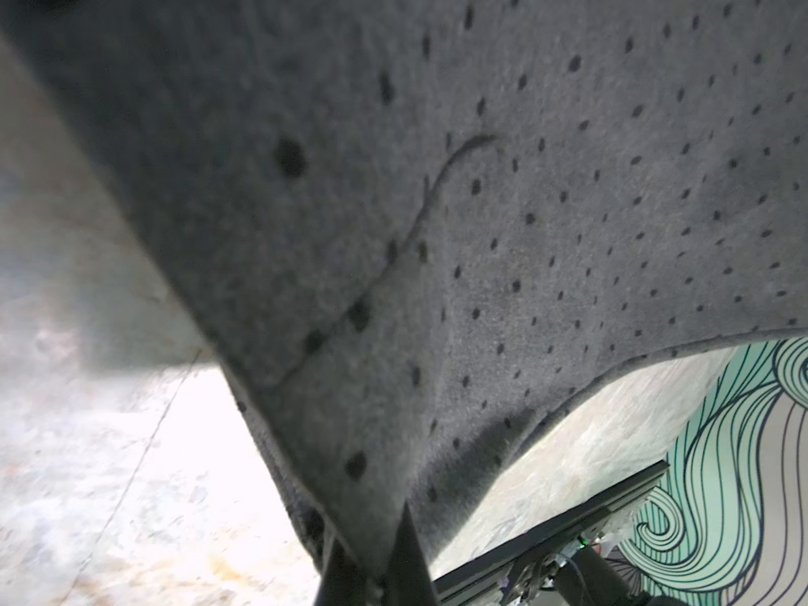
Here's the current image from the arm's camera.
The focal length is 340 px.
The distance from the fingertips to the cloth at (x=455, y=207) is 0.085 m.
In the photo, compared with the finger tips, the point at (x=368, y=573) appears lower.
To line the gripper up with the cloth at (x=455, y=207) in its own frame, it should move 0.026 m right and 0.066 m up.
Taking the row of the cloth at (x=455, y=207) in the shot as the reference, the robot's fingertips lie below it.
